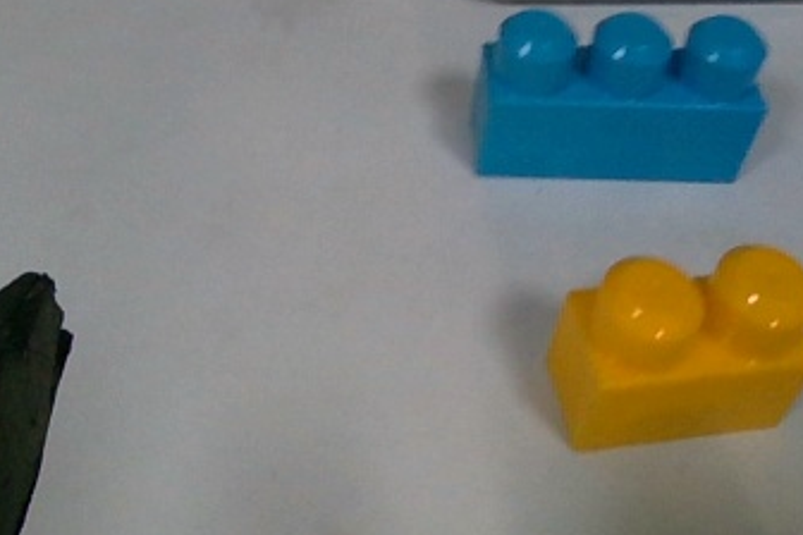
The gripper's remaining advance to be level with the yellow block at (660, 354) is 11 centimeters.
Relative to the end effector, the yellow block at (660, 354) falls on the right.
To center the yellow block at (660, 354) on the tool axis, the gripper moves 7 centimeters right and 11 centimeters down.
